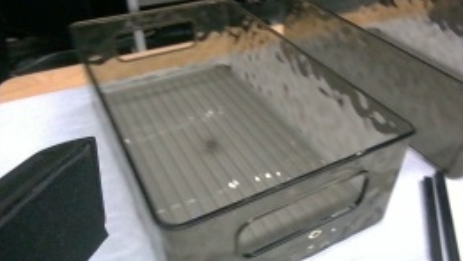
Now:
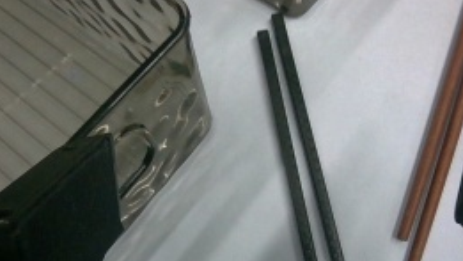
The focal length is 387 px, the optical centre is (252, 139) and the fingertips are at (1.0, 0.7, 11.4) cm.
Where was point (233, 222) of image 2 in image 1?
out of view
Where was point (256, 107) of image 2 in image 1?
[416, 218]
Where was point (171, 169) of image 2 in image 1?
[353, 228]
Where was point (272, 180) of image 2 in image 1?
out of view
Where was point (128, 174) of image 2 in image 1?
[344, 205]
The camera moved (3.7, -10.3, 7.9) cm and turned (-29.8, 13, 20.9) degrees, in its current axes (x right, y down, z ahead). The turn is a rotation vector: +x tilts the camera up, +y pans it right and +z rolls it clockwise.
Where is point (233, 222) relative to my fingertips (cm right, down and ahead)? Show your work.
Same point in image 1: out of view, so can't triangulate
Estimated depth ≈ 16.9 cm
Right of the camera = (x − centre x) × depth / focal length = (233 − 252) × 16.9 / 387 = -0.8 cm
Down from the camera = (y − centre y) × depth / focal length = (222 − 139) × 16.9 / 387 = 3.6 cm
From the fingertips = (right, down, depth) − fingertips = (-0.8, 3.6, 16.9) − (1.0, 0.7, 11.4) = (-1.8, 2.9, 5.5) cm
Between the fingers? no
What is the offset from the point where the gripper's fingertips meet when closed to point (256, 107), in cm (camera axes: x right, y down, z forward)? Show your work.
Same point in image 1: (416, 218)
Lens distortion: small
With the camera's turn undone = (416, 218) rotated by (29.8, -13, -20.9) degrees = (307, -33)
Shift in y = -33 − 107 = -140 px
Pixels from centre = -33 − 139 = -172 px
Depth = (focal length × move down − pixels from centre × move ahead) / shift = (387 × (-10.3) − (-172) × 7.9) / (-140) = (-3986.1 − (-1358.8)) / (-140) = -2627.3 / (-140) = 18.8 cm
Right of the camera = (x − centre x) × depth / focal length = (256 − 252) × 18.8 / 387 = 0.2 cm
Down from the camera = (y − centre y) × depth / focal length = (107 − 139) × 18.8 / 387 = -1.6 cm
From the fingertips = (right, down, depth) − fingertips = (0.2, -1.6, 18.8) − (1.0, 0.7, 11.4) = (-0.8, -2.3, 7.4) cm
Between the fingers? no
